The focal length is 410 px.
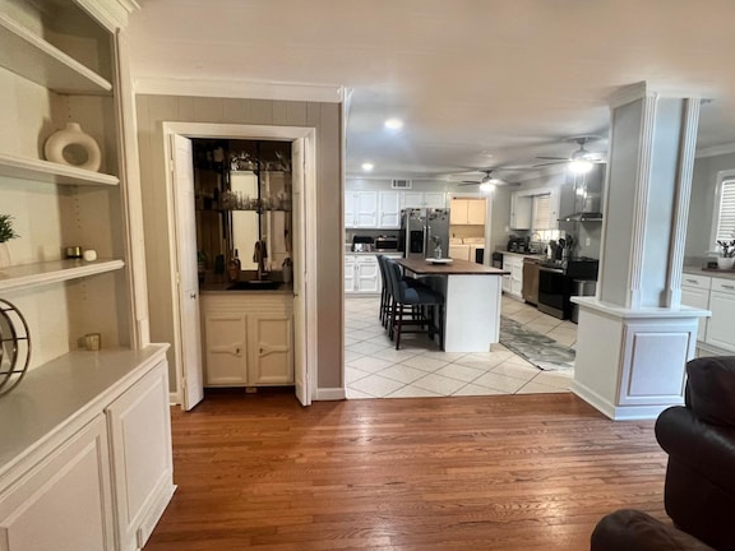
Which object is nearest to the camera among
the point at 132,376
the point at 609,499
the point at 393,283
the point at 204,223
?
the point at 132,376

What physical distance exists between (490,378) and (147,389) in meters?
3.04

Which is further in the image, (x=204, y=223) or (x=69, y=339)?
(x=204, y=223)

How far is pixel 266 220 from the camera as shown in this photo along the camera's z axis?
3.99 m

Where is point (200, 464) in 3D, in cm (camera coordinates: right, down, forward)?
(-100, 114, 246)

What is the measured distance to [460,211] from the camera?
946cm

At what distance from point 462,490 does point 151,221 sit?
281 centimetres

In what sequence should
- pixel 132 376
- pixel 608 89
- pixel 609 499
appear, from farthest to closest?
pixel 608 89
pixel 609 499
pixel 132 376

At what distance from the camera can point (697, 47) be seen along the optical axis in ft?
7.40

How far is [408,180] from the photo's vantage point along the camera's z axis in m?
8.35

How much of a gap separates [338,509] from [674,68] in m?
3.28

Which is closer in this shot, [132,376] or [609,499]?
[132,376]

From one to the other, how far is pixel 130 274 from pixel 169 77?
1.71 m

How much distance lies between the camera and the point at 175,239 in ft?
9.98

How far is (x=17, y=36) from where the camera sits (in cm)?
137

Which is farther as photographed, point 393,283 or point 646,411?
point 393,283

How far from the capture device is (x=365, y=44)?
7.56ft

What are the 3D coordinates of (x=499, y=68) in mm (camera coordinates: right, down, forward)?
(852, -1334, 2623)

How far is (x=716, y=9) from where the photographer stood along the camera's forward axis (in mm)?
1874

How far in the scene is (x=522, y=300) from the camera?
7588 mm

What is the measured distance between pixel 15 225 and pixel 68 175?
34cm

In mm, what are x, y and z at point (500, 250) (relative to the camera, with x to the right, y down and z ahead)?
(2854, -527, 8649)

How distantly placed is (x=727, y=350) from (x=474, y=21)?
469 centimetres
